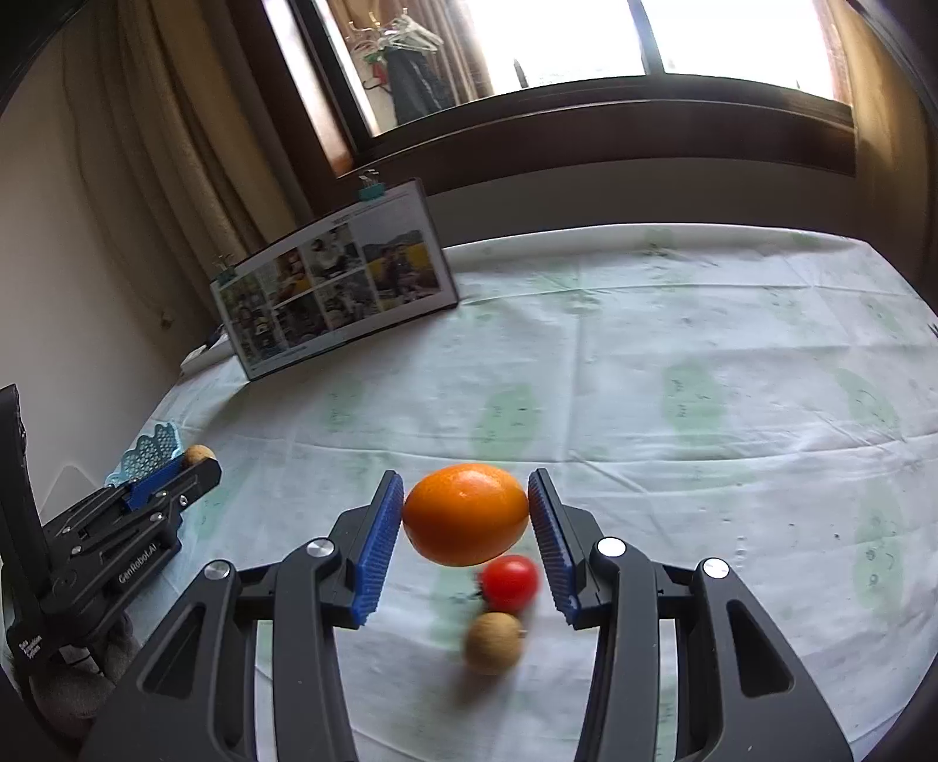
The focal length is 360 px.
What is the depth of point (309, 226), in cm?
33.8
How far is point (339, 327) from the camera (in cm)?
38.4
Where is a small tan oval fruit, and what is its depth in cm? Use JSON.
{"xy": [493, 646], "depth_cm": 11.5}
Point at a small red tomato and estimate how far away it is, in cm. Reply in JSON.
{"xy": [509, 578], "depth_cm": 13.8}
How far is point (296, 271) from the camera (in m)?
0.358
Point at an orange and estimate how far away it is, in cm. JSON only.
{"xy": [467, 512], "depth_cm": 10.7}
